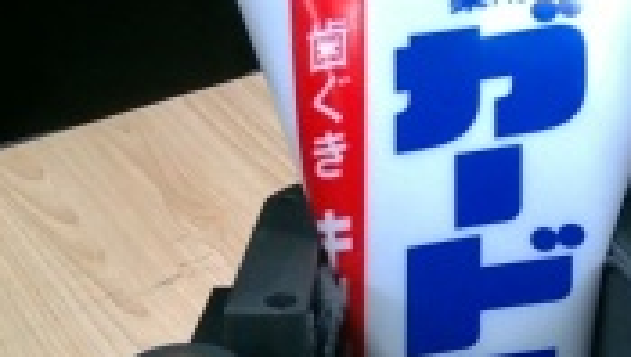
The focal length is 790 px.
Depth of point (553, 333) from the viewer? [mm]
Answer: 84
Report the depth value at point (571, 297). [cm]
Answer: 8.2
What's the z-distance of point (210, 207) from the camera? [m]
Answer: 0.454
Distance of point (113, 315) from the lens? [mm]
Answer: 387
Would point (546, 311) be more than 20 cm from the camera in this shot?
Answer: Nope.
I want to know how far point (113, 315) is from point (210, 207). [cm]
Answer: 9.2
